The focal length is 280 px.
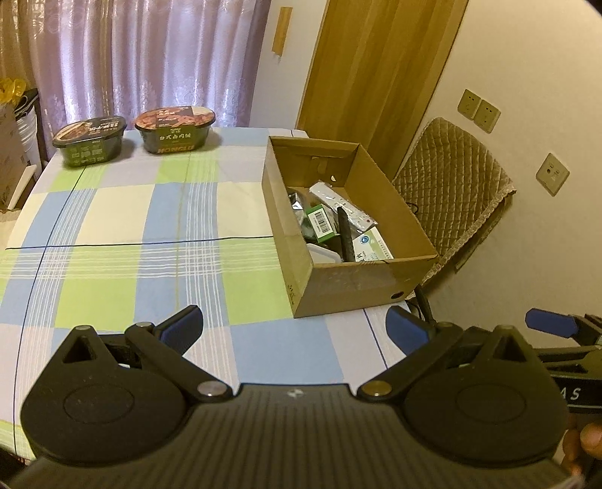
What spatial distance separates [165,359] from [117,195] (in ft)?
1.903

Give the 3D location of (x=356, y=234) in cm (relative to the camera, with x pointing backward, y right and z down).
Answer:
(-49.2, 10.5, -1.1)

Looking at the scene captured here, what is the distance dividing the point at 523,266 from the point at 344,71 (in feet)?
2.618

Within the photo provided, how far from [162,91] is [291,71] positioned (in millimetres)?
928

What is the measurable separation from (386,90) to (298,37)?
354 mm

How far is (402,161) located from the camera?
1.107 metres

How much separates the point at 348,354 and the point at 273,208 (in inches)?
11.31

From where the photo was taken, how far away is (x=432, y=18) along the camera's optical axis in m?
0.630

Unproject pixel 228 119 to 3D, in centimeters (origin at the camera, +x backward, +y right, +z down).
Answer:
(-160.3, -42.5, -75.6)

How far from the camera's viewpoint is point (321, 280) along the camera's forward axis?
358mm

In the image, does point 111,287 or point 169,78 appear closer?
point 111,287

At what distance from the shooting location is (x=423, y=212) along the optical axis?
35.60 inches

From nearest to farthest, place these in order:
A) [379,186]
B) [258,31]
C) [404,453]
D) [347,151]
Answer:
1. [404,453]
2. [379,186]
3. [347,151]
4. [258,31]

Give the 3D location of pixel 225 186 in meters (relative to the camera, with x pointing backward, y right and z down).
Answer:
(-0.606, -0.159, -0.122)

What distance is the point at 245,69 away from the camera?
1365 millimetres

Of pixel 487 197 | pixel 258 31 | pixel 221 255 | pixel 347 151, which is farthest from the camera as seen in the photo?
pixel 258 31

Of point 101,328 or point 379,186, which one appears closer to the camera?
point 101,328

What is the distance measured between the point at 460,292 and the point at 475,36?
916 millimetres

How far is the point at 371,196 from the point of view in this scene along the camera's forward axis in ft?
1.866

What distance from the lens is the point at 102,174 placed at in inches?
21.40

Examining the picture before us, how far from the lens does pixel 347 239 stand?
46.2 centimetres

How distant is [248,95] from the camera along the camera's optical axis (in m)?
1.506

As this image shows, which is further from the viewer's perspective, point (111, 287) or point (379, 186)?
point (379, 186)
